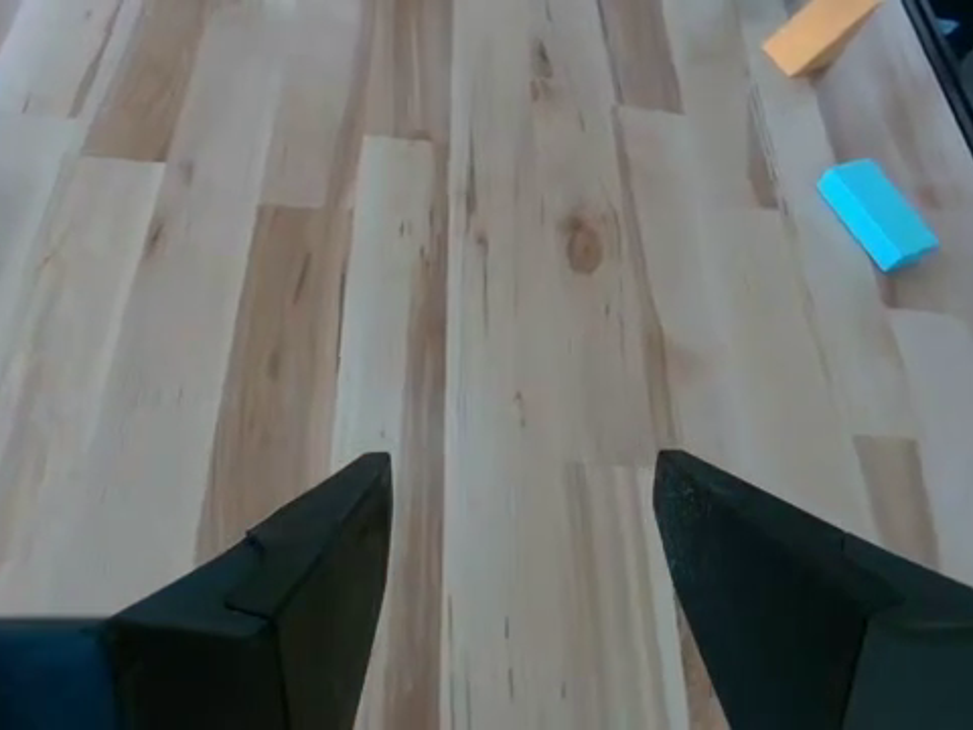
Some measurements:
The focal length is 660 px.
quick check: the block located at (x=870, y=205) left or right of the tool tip Right
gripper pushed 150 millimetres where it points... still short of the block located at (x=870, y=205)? Yes
